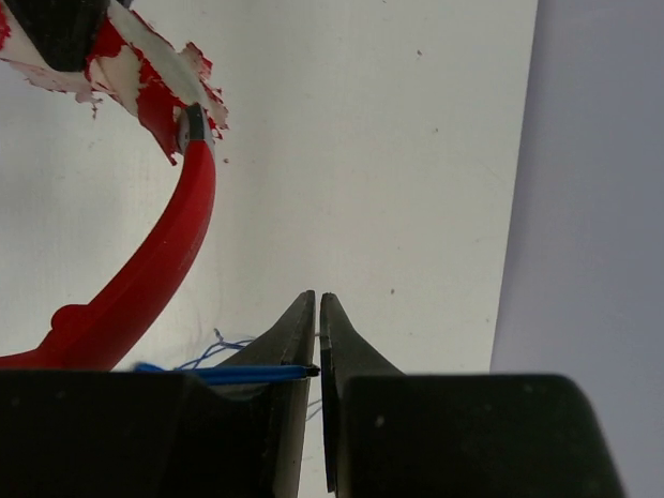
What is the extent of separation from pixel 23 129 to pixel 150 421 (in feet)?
1.202

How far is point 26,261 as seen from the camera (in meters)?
0.325

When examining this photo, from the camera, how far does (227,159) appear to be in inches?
15.47

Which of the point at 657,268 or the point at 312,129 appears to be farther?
the point at 657,268

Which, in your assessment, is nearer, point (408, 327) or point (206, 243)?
point (206, 243)

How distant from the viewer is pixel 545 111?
58.3cm

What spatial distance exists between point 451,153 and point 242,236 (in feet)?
0.963

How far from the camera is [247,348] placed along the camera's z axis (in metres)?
0.094

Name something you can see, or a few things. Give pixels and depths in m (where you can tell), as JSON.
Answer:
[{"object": "red headband", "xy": [153, 283], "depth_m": 0.101}, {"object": "thin blue cable", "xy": [228, 371]}]

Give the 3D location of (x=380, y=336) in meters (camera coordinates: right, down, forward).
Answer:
(0.062, 0.111, 0.531)

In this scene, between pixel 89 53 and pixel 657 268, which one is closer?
pixel 89 53

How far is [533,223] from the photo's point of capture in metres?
0.606

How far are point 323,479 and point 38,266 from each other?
406 millimetres

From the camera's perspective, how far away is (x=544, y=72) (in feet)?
1.911

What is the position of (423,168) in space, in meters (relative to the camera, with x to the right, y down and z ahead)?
(0.113, -0.099, 0.520)

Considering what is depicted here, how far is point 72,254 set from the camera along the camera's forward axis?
340 mm

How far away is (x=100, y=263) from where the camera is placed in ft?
1.156
